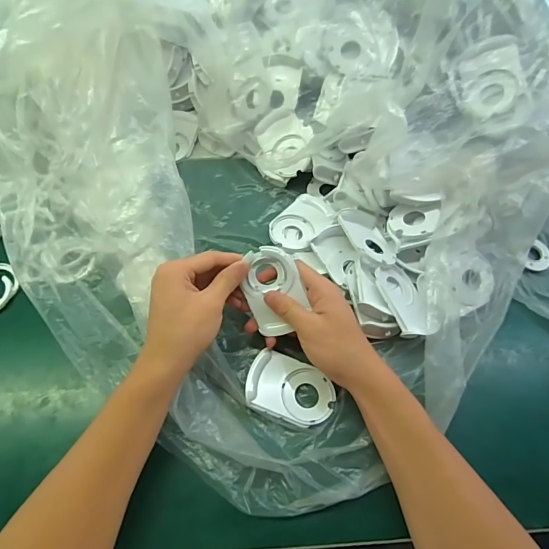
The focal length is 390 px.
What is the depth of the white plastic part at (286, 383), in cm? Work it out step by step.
Edge pixels: (248, 373), (333, 406)
True size ≈ 8.7 cm
Apparent size = sqrt((333 - 248)^2 + (406 - 373)^2) = 91 px
Distance from the camera = focal length * true size / apparent size = 390 * 8.7 / 91 = 37.3 cm
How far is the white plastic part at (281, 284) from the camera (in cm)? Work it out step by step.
Edge pixels: (259, 247), (291, 332)
True size ≈ 8.6 cm
Apparent size = sqrt((291 - 259)^2 + (332 - 247)^2) = 91 px
Distance from the camera = focal length * true size / apparent size = 390 * 8.6 / 91 = 36.9 cm
